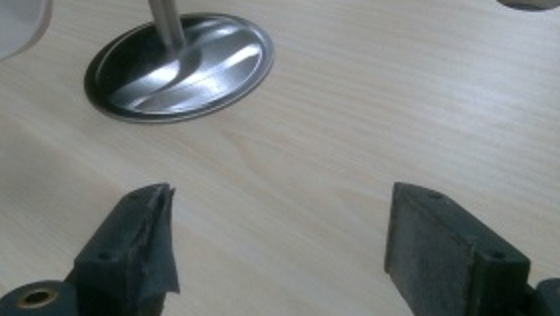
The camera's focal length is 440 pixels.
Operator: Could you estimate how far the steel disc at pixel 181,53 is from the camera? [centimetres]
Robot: 33.3 cm.
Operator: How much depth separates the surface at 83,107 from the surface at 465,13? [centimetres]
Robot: 5.7 cm.
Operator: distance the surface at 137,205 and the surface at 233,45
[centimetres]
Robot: 27.2 cm.
